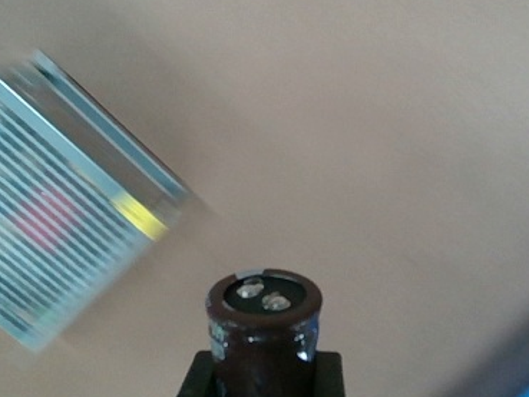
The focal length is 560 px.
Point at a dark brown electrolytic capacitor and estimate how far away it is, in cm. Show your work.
Location: (263, 313)
Edge pixels: (218, 393), (311, 393)
Apparent size = 311 - 218 = 93 px
True size ≈ 2.4 cm
Depth = focal length × true size / apparent size = 560 × 2.4 / 93 = 14.5 cm
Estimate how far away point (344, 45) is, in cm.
26.9
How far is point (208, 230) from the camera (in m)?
0.306
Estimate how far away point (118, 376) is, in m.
0.344
